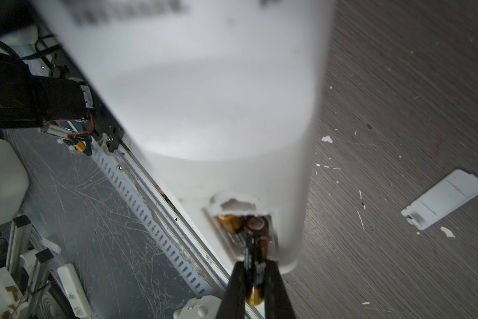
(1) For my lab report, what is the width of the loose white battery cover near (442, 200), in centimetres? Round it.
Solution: 3
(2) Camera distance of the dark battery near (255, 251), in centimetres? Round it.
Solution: 8
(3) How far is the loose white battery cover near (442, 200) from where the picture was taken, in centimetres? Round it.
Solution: 18
